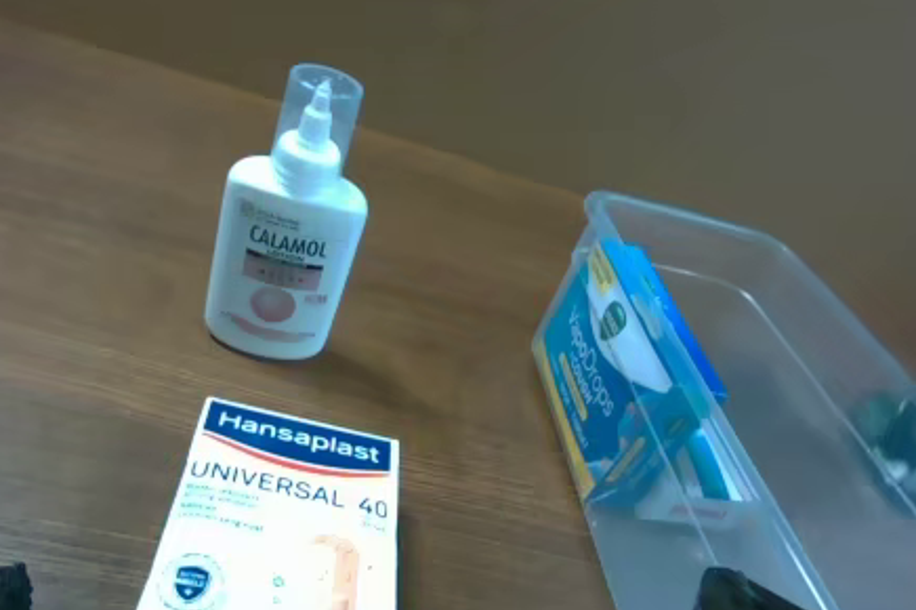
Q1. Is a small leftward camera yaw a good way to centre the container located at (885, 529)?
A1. No

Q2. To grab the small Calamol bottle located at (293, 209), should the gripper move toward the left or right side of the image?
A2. Left

